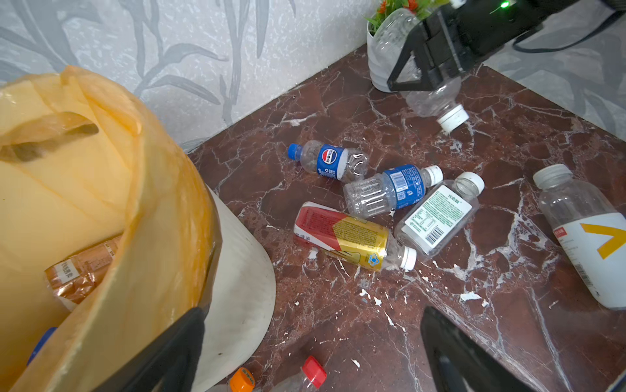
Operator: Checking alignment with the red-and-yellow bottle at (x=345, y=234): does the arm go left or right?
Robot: Right.
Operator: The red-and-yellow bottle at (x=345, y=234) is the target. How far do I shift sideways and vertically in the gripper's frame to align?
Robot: Right 2.1 in, down 4.1 in.
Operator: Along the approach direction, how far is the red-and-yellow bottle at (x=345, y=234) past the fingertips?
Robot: 8.0 in.
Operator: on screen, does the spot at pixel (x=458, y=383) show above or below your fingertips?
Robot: Below.
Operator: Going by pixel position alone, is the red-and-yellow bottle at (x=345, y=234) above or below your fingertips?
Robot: Above.
